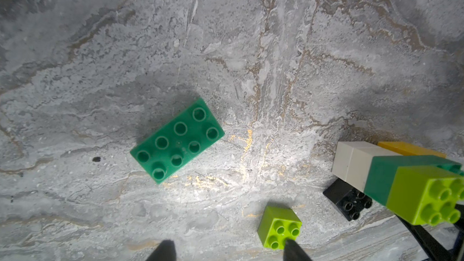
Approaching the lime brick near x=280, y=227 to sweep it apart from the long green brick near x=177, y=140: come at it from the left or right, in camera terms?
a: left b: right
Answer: a
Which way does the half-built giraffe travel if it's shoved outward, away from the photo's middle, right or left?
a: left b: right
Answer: b
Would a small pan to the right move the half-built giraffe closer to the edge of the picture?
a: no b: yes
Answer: a
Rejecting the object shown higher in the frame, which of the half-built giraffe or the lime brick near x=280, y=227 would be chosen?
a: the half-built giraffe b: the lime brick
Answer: b
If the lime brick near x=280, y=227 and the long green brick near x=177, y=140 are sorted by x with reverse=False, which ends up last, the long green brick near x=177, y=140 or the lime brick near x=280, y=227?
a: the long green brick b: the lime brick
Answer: b
